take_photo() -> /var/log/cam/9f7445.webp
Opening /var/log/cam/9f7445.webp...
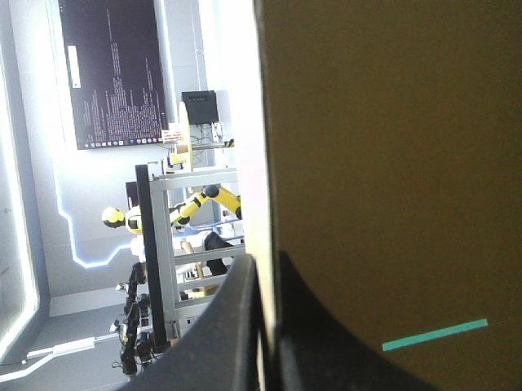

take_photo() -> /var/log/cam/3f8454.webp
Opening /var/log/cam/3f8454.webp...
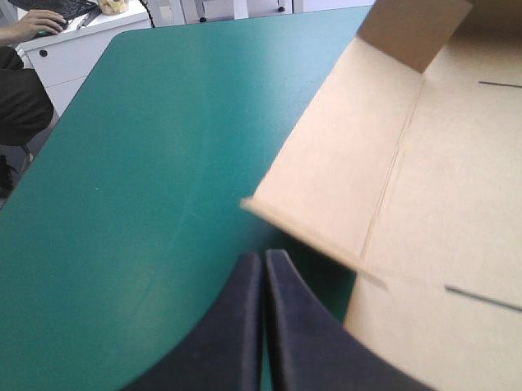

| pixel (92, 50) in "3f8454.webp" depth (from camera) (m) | 1.2 |
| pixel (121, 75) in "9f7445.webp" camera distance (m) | 5.4 |
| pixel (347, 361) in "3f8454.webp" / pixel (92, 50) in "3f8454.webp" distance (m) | 1.4 |
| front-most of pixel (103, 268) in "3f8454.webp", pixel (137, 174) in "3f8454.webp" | pixel (103, 268) in "3f8454.webp" |
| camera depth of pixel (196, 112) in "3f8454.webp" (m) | 0.5 |
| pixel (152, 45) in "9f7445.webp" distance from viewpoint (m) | 5.5 |
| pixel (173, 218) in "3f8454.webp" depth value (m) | 0.4 |
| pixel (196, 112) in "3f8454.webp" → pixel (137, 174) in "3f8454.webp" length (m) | 0.1 |
